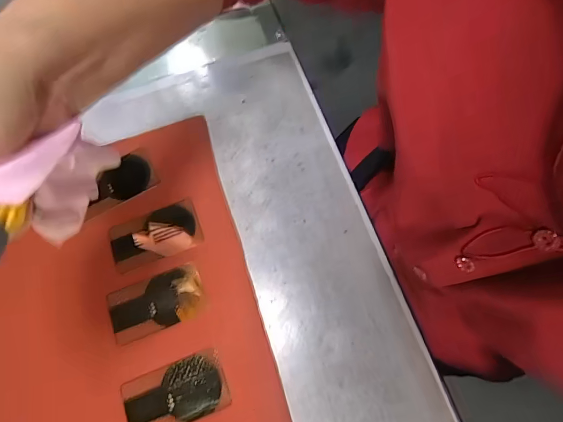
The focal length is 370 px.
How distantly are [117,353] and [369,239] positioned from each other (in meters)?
0.248

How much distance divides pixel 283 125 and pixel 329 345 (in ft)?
0.742

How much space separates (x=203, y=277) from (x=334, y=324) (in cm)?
12.5

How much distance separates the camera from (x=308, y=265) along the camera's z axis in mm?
351

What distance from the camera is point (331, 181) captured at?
377 millimetres

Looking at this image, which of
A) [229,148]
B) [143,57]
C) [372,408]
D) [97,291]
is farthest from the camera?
[229,148]

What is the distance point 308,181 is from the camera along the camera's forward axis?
0.379 meters

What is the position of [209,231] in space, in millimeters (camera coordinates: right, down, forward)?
(-69, 19, 357)

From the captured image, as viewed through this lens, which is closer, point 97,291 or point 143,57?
point 143,57

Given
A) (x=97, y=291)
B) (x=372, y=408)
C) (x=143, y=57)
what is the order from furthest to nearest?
(x=97, y=291) → (x=372, y=408) → (x=143, y=57)

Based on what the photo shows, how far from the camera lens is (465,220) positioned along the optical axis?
234mm

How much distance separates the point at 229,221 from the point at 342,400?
185 mm

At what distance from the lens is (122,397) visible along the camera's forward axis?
312 millimetres

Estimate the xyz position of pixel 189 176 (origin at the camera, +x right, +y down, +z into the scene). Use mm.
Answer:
(-93, -35, 377)

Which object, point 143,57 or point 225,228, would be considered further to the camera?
point 225,228

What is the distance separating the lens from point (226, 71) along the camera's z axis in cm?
42.1

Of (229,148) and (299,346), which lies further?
(229,148)

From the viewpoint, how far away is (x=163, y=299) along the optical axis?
0.337m

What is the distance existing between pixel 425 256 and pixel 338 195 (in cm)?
12.7

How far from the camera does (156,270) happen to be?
34.7 centimetres

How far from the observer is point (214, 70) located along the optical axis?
41.9 cm

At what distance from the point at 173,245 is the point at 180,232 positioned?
0.045ft

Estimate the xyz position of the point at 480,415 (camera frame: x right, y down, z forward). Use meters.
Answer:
(0.579, 0.597, 1.111)
